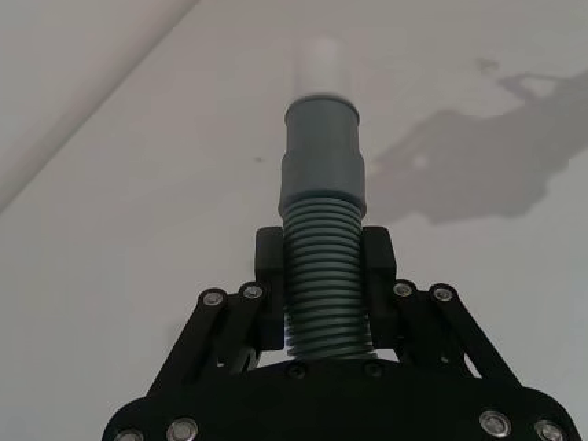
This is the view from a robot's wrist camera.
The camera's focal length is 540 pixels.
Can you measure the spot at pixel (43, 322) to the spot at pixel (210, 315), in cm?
About 20.7 centimeters
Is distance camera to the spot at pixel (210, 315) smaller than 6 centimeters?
No
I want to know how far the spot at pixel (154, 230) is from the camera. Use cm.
About 33.6 centimeters
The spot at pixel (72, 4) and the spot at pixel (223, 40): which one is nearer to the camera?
The spot at pixel (72, 4)
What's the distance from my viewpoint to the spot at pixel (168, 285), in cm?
About 31.1 centimeters
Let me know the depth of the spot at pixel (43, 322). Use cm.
About 30.3 centimeters
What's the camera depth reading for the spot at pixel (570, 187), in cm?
About 32.7 centimeters
